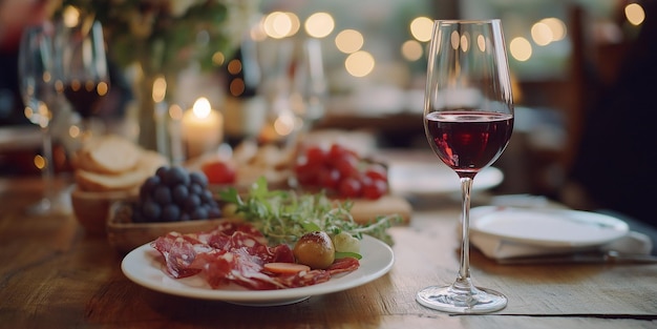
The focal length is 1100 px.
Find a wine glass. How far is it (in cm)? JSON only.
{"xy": [466, 132], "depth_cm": 85.7}
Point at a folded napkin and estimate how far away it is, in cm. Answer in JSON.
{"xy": [535, 250], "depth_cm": 99.8}
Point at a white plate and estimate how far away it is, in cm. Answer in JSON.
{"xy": [198, 288], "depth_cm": 83.3}
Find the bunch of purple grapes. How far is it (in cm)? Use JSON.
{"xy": [175, 197], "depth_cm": 103.9}
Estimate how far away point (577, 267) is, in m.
0.983
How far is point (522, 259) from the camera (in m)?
0.999
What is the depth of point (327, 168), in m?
1.233
